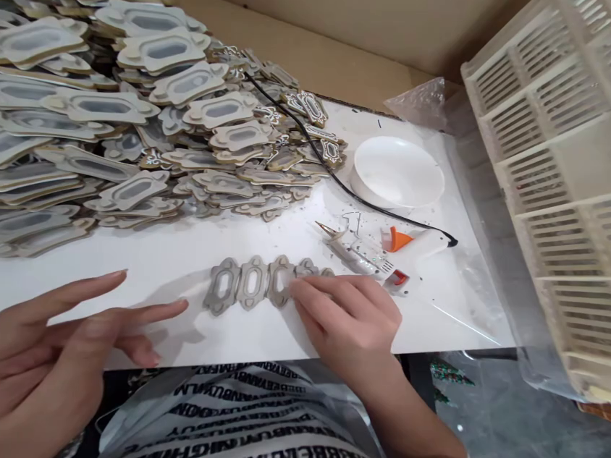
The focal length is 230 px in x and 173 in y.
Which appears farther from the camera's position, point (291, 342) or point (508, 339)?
point (508, 339)

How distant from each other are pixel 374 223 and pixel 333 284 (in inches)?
5.40

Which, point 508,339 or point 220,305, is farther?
point 508,339

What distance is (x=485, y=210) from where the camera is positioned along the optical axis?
32.6 cm

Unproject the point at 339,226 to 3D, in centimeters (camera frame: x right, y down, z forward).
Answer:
(3.9, -0.3, 25.6)

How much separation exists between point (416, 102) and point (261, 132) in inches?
11.78

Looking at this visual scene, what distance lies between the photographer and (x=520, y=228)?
0.252 metres

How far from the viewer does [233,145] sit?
18.1 centimetres

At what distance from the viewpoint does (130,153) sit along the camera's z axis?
183mm

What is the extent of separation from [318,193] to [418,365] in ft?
1.299

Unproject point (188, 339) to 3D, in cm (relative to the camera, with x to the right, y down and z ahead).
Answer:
(-9.3, 11.8, 18.3)

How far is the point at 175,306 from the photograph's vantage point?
13.9 cm

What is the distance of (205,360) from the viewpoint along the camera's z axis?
0.181m

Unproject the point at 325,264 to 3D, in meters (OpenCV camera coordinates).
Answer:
(0.022, 0.049, 0.234)

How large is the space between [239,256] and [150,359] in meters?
0.108

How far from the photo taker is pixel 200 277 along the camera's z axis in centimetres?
20.0

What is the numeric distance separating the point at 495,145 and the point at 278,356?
0.406 meters

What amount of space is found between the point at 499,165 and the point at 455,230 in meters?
0.117

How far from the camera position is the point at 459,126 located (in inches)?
14.09

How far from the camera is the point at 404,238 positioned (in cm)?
25.2
